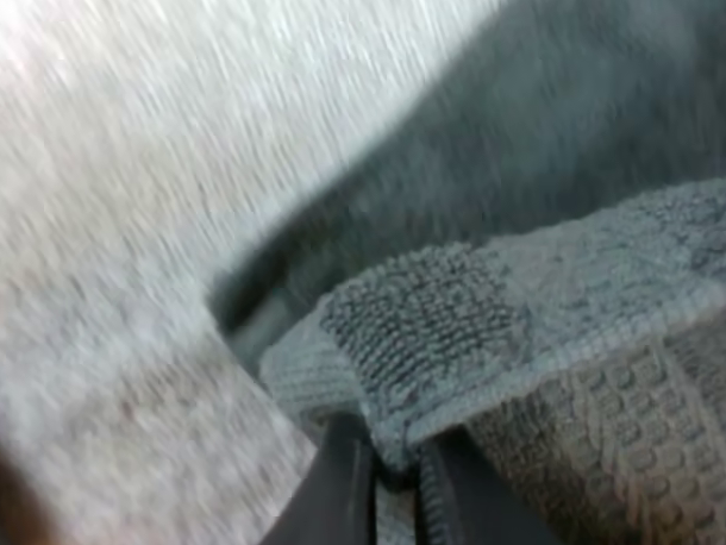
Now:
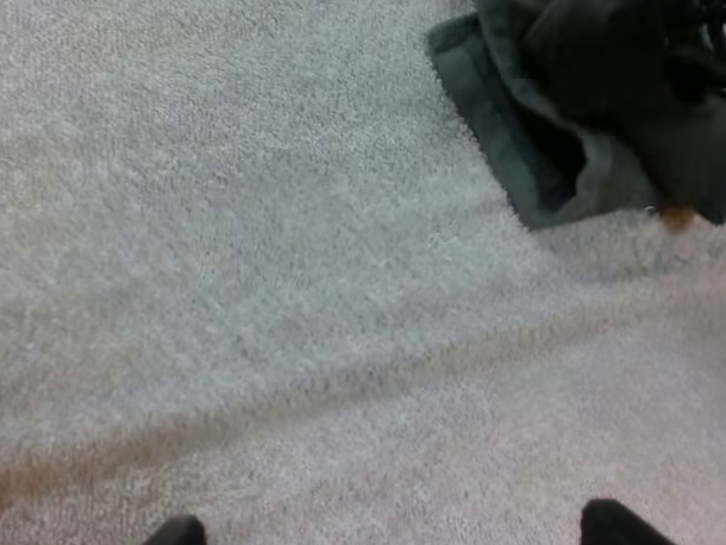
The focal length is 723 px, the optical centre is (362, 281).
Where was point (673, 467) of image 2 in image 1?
out of view
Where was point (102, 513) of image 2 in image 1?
out of view
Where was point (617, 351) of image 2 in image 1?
out of view
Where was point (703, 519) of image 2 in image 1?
out of view
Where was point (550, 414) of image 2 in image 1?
out of view
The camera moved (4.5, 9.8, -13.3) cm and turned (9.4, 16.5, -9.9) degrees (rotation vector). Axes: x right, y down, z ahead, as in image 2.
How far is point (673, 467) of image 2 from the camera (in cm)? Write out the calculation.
Match in image 1: out of view, so can't triangulate
Estimated depth ≈ 40.1 cm
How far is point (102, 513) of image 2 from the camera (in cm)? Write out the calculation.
Match in image 1: out of view, so can't triangulate
Estimated depth ≈ 27.6 cm
